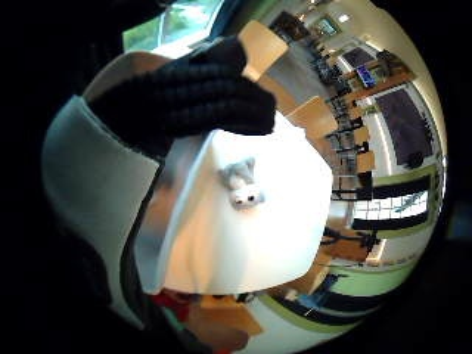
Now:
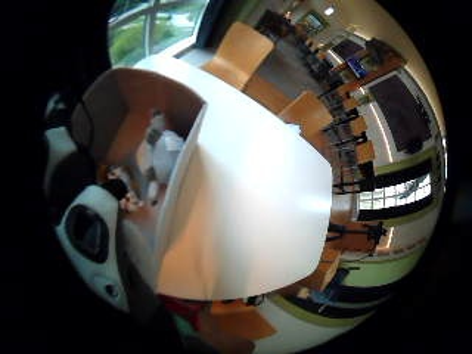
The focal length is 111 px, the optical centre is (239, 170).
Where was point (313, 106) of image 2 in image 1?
[319, 111]
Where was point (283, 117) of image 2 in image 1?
[291, 119]
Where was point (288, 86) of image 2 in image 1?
[296, 88]
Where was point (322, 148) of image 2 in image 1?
[325, 153]
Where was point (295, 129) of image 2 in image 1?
[301, 132]
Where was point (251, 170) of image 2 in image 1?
[257, 168]
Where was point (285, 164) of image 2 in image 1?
[289, 166]
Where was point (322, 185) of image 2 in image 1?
[322, 190]
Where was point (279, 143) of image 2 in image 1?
[285, 145]
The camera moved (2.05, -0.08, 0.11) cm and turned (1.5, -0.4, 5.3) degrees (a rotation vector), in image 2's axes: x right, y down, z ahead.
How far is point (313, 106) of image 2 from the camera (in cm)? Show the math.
Same point in image 1: (319, 111)
Lens distortion: too large to triangulate
Depth by eye ≈ 58.5 cm
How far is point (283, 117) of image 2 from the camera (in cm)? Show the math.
Same point in image 1: (291, 119)
Lens distortion: too large to triangulate
Depth by eye ≈ 73.6 cm
